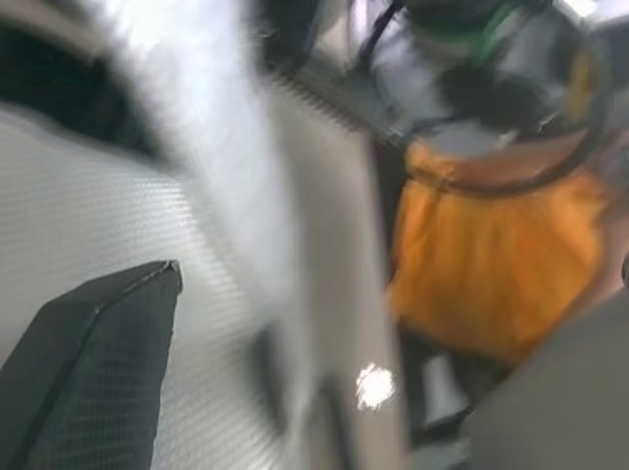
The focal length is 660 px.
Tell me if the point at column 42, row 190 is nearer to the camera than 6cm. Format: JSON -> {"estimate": false}
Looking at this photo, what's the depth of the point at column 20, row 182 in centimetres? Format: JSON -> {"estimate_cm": 11.5}
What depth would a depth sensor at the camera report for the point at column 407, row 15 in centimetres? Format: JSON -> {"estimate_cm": 29.6}
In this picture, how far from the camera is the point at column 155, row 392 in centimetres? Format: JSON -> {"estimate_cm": 9.2}
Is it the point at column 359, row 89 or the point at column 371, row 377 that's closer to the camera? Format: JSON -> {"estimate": "point at column 359, row 89"}
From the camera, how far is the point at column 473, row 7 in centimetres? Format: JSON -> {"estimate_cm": 27.9}
